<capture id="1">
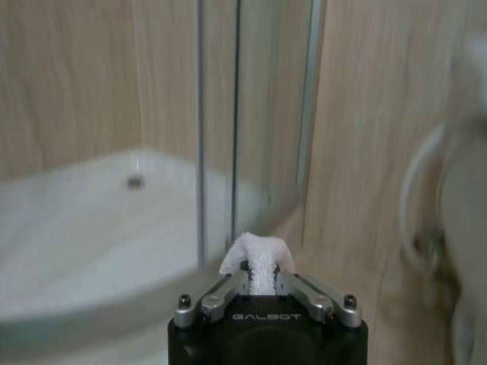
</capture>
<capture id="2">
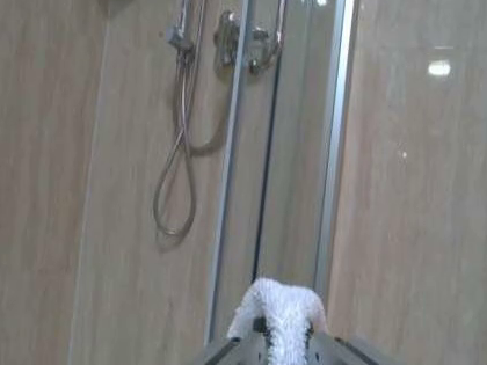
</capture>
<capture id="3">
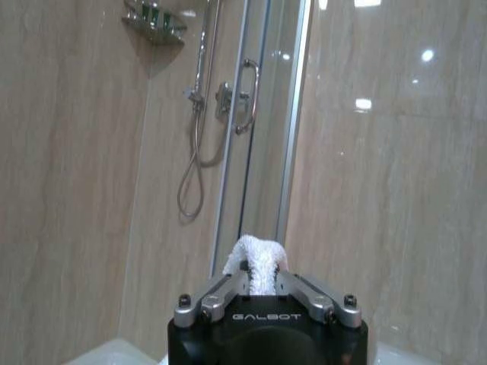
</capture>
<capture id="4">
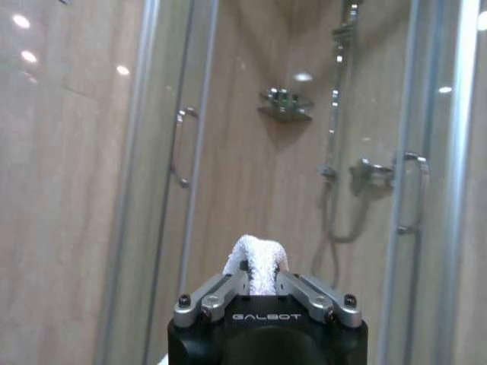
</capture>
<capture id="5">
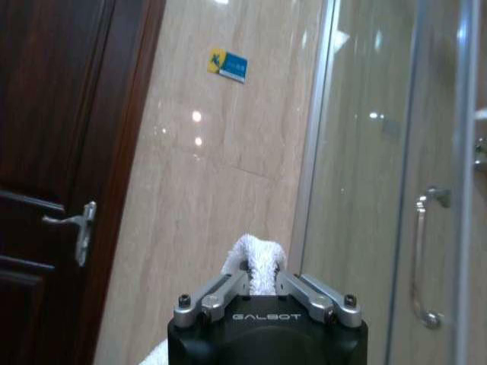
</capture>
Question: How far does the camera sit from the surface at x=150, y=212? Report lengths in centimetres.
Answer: Looks like 66.1 cm.

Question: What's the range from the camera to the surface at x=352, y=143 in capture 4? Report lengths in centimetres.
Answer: I'd say 103.6 cm.

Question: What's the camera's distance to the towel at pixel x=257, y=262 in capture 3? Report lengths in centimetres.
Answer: Somewhere near 20.6 cm.

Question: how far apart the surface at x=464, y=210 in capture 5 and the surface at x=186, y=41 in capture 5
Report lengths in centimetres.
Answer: Looks like 69.2 cm.

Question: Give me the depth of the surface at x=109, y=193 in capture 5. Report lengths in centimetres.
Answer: Roughly 63.1 cm from the viewpoint.

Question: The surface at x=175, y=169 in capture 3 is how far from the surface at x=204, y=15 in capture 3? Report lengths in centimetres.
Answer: ~55.3 cm

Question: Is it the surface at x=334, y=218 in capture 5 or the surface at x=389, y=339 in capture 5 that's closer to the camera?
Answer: The surface at x=389, y=339 in capture 5 is closer to the camera.

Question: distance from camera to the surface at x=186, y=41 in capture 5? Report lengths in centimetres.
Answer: Its depth is about 71.1 cm.

